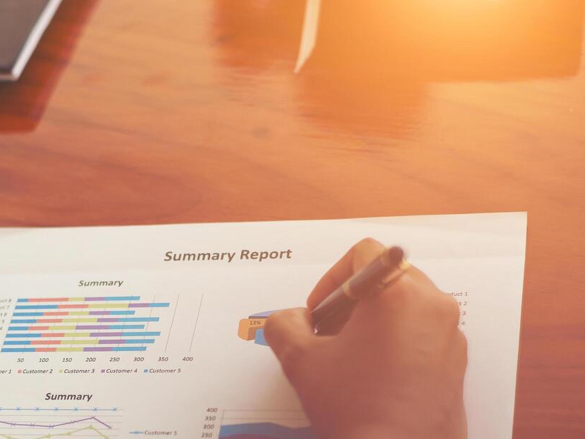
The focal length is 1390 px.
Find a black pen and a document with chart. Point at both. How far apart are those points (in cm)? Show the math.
Black pen: at (358, 290), depth ≈ 64.0 cm
Document with chart: at (177, 391), depth ≈ 68.4 cm
Offset in the image plane ≈ 9.5 cm
Depth offset = 68.4 - 64.0 = 4.4 cm
Distance = √(offset in the image plane² + depth offset²) = √(9.5² + 4.4²) = 10.5 cm
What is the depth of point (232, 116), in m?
0.823
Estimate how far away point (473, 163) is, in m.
0.744
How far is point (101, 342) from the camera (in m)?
0.719
